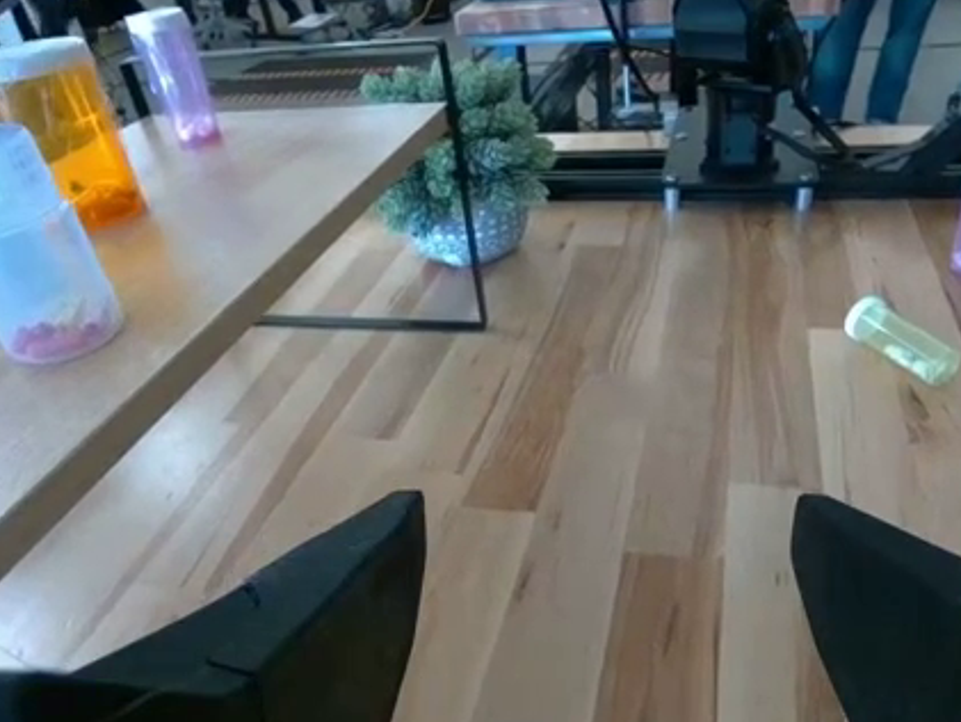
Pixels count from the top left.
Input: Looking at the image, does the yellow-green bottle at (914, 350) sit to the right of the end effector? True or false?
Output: True.
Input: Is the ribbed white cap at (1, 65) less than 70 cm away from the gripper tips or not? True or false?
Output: True.
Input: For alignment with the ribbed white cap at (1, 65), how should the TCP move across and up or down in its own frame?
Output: Left: 21.7 cm / up: 8.0 cm.
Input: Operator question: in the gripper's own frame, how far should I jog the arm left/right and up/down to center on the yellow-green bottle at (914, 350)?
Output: Right: 18.8 cm / down: 5.8 cm.
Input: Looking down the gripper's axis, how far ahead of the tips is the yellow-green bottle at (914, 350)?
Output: Approximately 30.1 cm.
